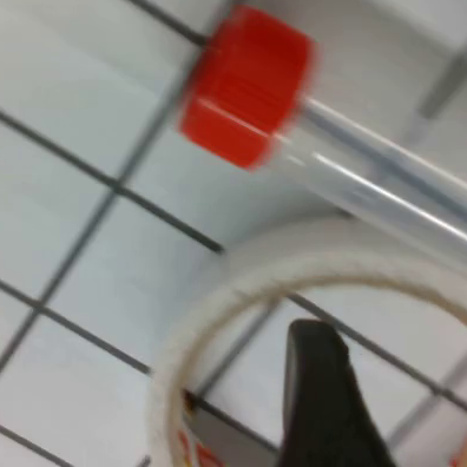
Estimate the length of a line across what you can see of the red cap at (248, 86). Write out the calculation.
Physical size: about 2.8 cm
Edge pixels: (212, 152), (283, 23)
Size in pixels = sqrt((283 - 212)^2 + (152 - 23)^2) = 147 px
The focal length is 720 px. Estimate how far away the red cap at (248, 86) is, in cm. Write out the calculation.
Depth = focal length * physical size / size in pixels = 720 * 2.8 / 147 = 13.7 cm
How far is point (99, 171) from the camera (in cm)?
17.1
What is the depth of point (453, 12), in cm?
15.5
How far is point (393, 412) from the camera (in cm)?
18.8
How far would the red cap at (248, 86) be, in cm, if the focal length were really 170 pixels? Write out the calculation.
Depth = focal length * physical size / size in pixels = 170 * 2.8 / 147 = 3.2 cm
